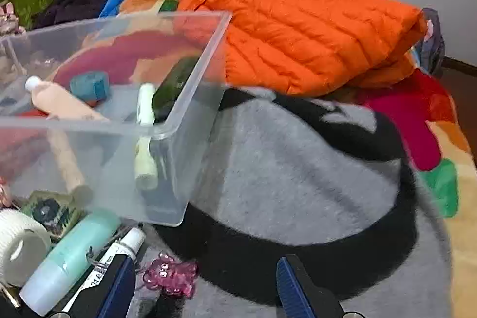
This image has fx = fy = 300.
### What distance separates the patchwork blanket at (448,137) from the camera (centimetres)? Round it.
37 centimetres

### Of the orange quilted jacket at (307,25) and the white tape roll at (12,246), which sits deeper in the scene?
the orange quilted jacket

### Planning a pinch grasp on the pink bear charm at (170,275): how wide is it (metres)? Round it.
0.03 metres

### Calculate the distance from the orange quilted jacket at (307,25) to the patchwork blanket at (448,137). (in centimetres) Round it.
29 centimetres

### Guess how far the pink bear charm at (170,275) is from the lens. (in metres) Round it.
0.15 metres

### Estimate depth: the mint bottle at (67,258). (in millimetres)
144 millimetres

